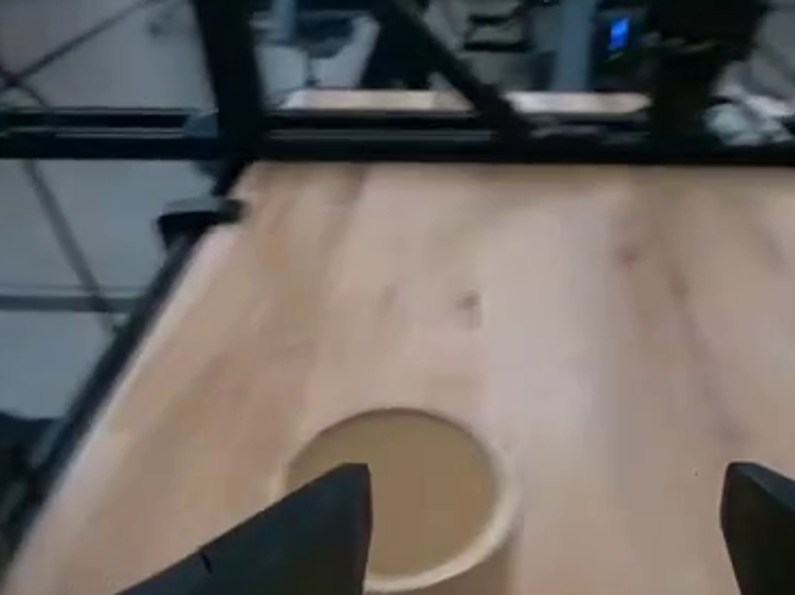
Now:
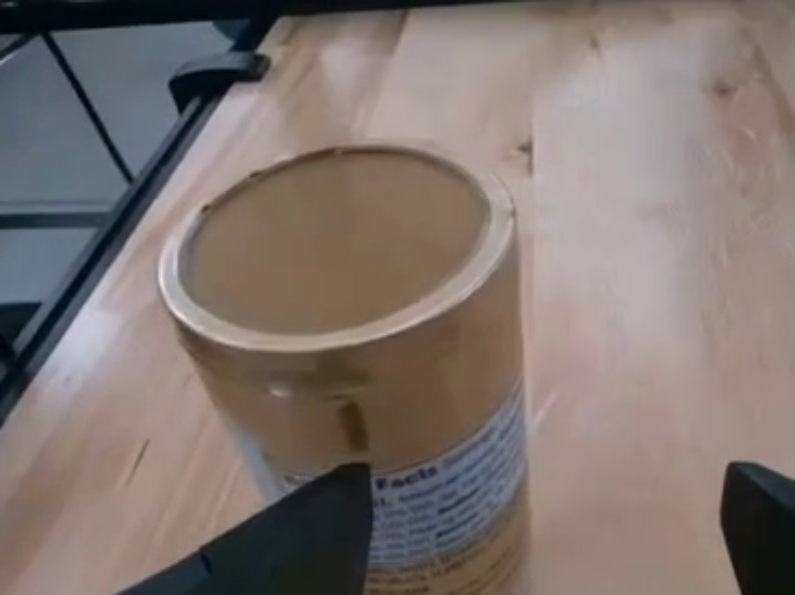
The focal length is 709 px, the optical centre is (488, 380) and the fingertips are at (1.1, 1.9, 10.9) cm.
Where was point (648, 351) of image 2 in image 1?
[570, 479]
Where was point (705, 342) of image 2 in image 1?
[614, 474]
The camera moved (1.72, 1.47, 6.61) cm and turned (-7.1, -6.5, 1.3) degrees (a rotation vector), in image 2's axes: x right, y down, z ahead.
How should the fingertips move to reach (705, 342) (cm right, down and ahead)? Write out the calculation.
Same point in image 1: (614, 474)
Lens distortion: small
With the camera's turn undone = (614, 474) rotated by (7.1, 6.5, -1.3) degrees = (699, 383)
Parallax in y = 383 - 342 = 41 px
Pixels from centre = 383 - 380 = 3 px
Depth = (focal length * move down - pixels from centre * move ahead) / parallax = (709 * 1.47 - 3 * 6.61) / 41 = (1042.23 - 19.83) / 41 = 1022.4 / 41 = 24.9 cm
Right of the camera = (x - centre x) * depth / focal length = (705 - 488) * 24.9 / 709 = 7.6 cm
Down from the camera = (y - centre y) * depth / focal length = (342 - 380) * 24.9 / 709 = -1.3 cm
From the fingertips = (right, down, depth) - fingertips = (7.6, -1.3, 24.9) - (1.1, 1.9, 10.9) = (6.5, -3.2, 14.0) cm
If I closed now, would that point be between the fingertips? no
